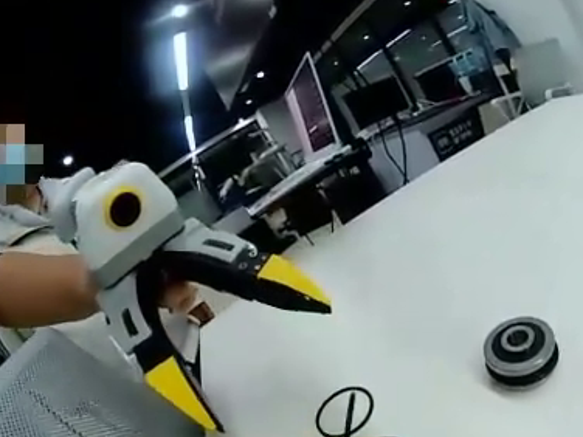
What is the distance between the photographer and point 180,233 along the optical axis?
0.233m

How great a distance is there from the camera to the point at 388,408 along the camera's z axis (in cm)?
16.7

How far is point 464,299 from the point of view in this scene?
22.0cm

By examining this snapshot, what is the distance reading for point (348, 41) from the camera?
4129 millimetres

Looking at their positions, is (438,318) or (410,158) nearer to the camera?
(438,318)

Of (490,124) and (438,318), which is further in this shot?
(490,124)

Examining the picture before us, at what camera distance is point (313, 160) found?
91.7 cm

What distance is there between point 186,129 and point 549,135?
4804 mm

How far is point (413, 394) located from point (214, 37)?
0.957 m

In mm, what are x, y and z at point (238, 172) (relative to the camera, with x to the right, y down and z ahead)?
(-637, -554, 3859)

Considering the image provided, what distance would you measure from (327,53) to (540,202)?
188.61 inches

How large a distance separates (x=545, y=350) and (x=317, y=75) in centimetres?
69.5

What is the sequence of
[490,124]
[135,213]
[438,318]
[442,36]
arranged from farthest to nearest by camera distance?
1. [442,36]
2. [490,124]
3. [438,318]
4. [135,213]

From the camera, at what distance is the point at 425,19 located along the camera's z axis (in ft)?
9.948

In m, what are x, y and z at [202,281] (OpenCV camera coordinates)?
(-0.063, 0.042, 0.221)

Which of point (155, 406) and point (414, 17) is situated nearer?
point (155, 406)

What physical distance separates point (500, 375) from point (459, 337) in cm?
6.0

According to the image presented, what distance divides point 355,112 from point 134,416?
2607 mm

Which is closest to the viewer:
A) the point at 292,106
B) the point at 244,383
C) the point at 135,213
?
the point at 135,213

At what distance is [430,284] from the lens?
26.9 cm

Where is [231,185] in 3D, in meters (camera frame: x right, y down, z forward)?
(-0.704, -0.406, 3.833)

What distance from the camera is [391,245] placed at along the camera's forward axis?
1.310ft

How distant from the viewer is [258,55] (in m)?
0.696
